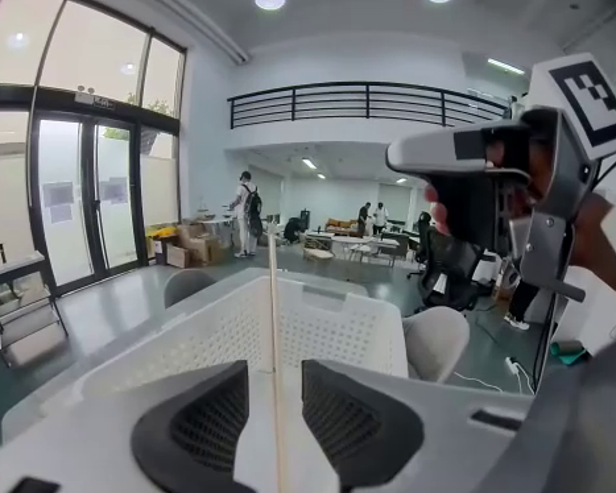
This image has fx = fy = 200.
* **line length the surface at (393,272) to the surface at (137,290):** 14.4 feet
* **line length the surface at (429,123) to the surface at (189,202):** 15.4 feet
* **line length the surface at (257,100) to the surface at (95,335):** 15.9 feet
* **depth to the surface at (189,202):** 10.8 feet
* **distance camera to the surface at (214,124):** 11.7 feet
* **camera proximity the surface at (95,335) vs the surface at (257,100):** the surface at (95,335)
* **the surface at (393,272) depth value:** 13.0 feet
